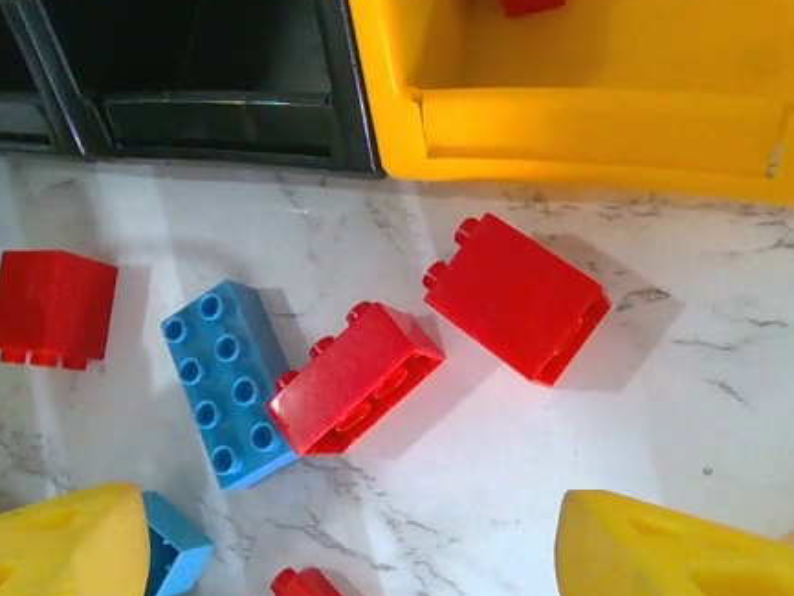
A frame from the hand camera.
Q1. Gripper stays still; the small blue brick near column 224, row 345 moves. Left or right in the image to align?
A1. right

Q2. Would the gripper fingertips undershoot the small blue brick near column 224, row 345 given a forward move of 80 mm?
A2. Yes

